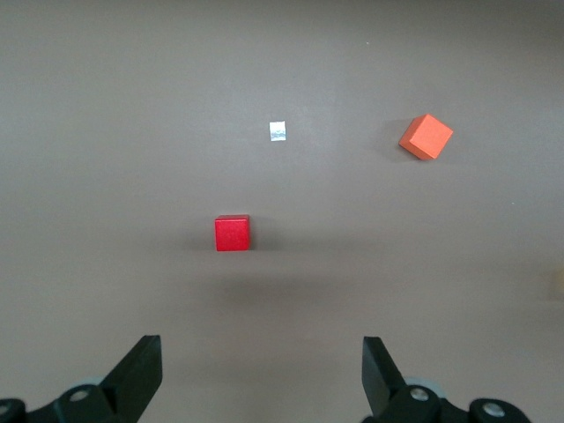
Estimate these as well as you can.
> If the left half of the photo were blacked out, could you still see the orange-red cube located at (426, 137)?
yes
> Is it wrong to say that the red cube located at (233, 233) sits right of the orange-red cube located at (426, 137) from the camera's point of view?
yes
